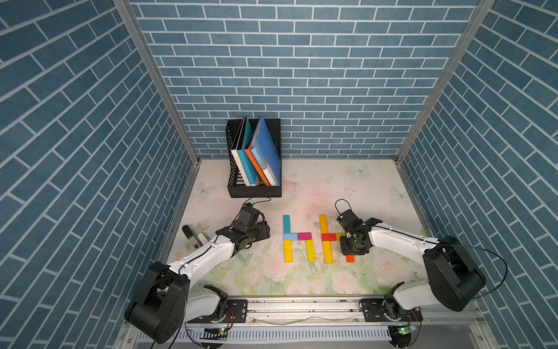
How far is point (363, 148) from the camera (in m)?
1.23
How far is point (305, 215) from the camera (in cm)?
100.7
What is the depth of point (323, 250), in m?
0.90
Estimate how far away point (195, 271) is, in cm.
47.2
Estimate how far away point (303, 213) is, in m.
1.02
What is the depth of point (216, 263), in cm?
55.7
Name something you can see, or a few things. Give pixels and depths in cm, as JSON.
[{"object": "yellow block", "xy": [310, 253], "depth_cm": 88.5}, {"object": "yellow block", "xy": [327, 250], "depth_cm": 89.5}, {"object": "teal long block", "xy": [286, 222], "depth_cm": 98.1}, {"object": "magenta block", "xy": [301, 236], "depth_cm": 92.0}, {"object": "red small block", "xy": [325, 237], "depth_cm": 93.7}, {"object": "yellow long block", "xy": [288, 247], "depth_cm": 89.8}]
